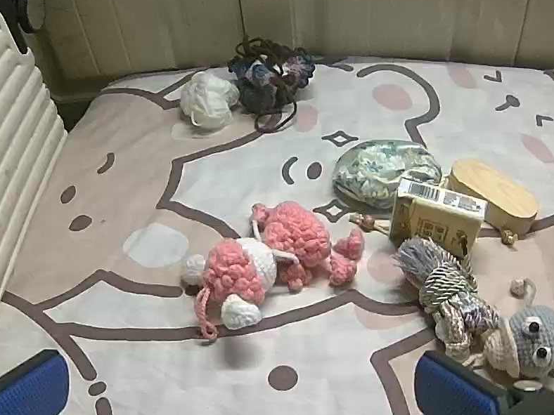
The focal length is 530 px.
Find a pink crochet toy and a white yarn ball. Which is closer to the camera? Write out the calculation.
Pink crochet toy: pixel (271, 258), depth ≈ 40.6 cm
White yarn ball: pixel (206, 100), depth ≈ 54.3 cm
Compare the depths: 40.6 < 54.3
Answer: pink crochet toy
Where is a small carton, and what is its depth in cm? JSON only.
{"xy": [436, 216], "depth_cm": 40.1}
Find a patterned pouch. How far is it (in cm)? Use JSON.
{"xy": [380, 170], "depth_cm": 45.6}
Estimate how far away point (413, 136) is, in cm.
52.7
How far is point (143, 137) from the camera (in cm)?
57.6
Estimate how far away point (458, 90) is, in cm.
56.5
